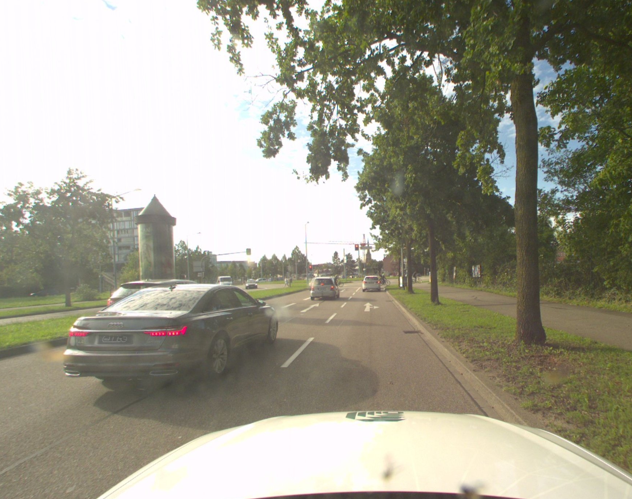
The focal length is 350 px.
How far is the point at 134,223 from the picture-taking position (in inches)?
686

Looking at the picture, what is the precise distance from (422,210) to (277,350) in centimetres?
1003

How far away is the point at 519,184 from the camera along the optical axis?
6.18 m

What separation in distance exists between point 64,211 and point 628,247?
34551 mm

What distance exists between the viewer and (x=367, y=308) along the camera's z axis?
16.9 meters

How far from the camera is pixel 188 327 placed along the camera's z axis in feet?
16.1

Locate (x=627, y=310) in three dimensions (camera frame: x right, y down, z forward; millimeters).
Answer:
(9220, 1770, 9056)

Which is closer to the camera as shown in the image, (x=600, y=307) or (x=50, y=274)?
(x=600, y=307)

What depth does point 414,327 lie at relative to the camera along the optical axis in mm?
10303

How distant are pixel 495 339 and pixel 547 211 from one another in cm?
844

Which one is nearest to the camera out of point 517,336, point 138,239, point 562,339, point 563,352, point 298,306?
point 563,352

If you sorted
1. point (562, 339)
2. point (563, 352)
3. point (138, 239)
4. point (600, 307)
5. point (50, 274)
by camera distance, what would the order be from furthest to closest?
point (50, 274), point (138, 239), point (600, 307), point (562, 339), point (563, 352)

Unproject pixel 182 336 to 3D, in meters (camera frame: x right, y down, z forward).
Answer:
(-1.61, 1.09, 4.62)

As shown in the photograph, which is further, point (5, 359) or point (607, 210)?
point (607, 210)

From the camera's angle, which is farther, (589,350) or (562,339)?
(562,339)

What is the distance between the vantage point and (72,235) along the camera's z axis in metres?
30.3

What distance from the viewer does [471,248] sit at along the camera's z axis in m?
26.2

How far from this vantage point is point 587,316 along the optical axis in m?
8.96

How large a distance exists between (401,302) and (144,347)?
51.2ft

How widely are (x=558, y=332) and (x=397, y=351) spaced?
3721 millimetres

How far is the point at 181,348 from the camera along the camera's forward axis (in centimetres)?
452

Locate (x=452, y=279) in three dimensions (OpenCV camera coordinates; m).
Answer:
(13.56, 2.92, 33.01)

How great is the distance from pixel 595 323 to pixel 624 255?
130 inches
